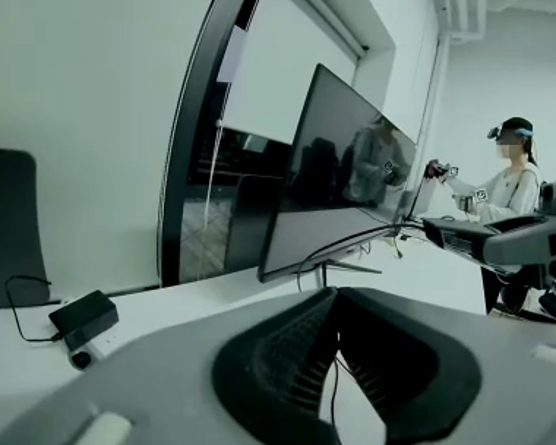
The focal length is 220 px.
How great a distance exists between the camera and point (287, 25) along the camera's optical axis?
2.049 ft

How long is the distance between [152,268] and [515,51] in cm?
315.3

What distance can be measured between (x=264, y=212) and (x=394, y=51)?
3.629 ft

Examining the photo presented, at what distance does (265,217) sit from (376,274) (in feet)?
1.383

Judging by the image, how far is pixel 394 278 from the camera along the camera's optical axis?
2.190 feet

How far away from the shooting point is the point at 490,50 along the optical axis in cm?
110.2

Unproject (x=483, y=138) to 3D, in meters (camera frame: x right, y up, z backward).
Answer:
(1.915, 0.740, -1.397)

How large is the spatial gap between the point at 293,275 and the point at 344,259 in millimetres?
232

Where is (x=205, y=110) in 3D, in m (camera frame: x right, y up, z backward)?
(-0.237, 0.333, -0.634)

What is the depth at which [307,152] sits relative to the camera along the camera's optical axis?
1.093ft

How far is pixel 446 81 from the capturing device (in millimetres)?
1517

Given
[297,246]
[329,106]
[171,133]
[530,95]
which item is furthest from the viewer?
[530,95]

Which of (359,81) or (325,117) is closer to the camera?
(325,117)

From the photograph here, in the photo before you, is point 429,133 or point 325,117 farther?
point 429,133

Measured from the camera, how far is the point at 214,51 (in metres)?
0.557

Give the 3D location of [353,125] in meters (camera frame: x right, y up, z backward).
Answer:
(0.138, 0.184, -0.372)

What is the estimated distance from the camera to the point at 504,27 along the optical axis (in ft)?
2.971

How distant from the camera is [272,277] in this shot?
41.6cm

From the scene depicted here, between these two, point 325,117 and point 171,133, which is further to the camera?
point 171,133

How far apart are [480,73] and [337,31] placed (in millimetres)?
1855

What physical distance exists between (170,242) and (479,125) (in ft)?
8.276

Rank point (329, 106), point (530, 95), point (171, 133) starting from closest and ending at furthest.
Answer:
1. point (329, 106)
2. point (171, 133)
3. point (530, 95)

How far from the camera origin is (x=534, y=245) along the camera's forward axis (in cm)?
11.3
